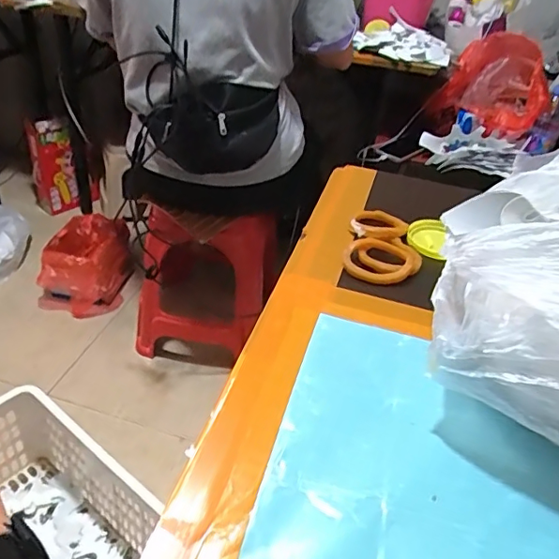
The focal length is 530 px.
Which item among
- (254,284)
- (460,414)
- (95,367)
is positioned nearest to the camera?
(460,414)

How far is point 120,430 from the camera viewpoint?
4.082ft

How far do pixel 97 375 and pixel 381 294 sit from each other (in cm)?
109.3

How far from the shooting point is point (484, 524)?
0.31m

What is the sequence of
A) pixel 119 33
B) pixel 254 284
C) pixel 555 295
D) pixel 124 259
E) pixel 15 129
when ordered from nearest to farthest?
pixel 555 295
pixel 119 33
pixel 254 284
pixel 124 259
pixel 15 129

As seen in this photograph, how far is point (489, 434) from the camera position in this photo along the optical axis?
1.168 feet

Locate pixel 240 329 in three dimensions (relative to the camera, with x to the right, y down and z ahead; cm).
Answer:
(-9.4, 12.0, 127.8)

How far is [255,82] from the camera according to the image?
0.99 m

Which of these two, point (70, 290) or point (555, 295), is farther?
point (70, 290)

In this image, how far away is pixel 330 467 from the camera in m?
0.33

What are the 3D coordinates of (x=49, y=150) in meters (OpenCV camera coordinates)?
(-0.781, -0.438, 1.768)

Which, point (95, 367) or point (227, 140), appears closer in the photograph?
point (227, 140)

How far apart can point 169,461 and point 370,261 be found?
87.5 centimetres

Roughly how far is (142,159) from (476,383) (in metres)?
0.91

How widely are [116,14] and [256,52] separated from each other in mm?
271

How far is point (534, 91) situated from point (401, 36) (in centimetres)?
32.9

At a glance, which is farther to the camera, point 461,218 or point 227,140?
point 227,140

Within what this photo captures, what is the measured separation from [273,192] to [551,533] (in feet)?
3.53

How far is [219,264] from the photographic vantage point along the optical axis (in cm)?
124.2

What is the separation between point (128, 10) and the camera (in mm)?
933

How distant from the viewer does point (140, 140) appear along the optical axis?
105.4 cm

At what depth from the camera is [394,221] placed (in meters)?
0.57

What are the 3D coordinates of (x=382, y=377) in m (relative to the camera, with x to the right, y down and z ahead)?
(0.076, 0.072, 0.394)
